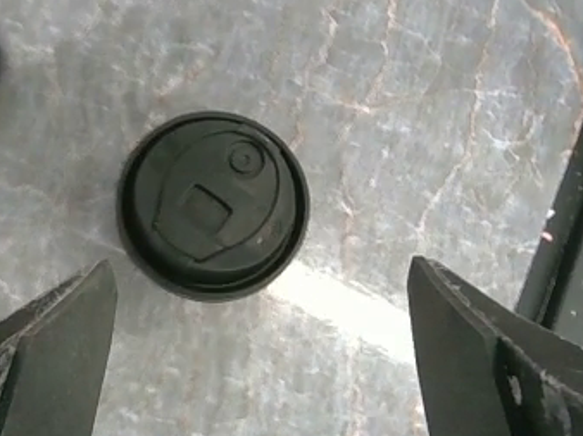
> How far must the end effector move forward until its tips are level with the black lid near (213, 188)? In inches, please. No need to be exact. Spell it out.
four inches
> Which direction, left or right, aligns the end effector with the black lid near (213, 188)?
left
